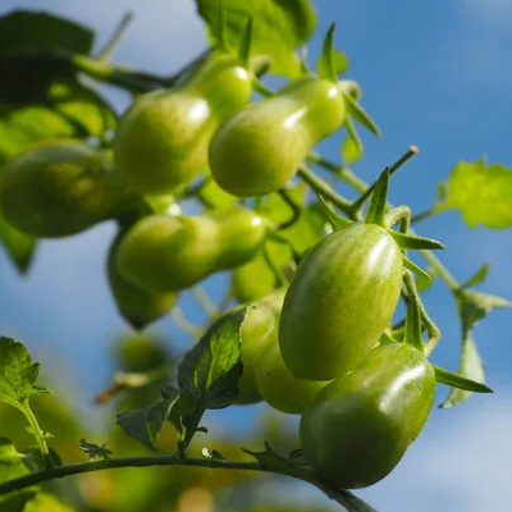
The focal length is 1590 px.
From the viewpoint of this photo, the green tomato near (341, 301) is 35.8cm away.
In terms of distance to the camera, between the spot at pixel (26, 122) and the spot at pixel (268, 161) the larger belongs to the spot at pixel (26, 122).
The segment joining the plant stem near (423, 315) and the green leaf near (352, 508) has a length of 6.1cm.
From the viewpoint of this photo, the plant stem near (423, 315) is 38.5cm away.
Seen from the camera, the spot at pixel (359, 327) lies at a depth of 36.0cm.
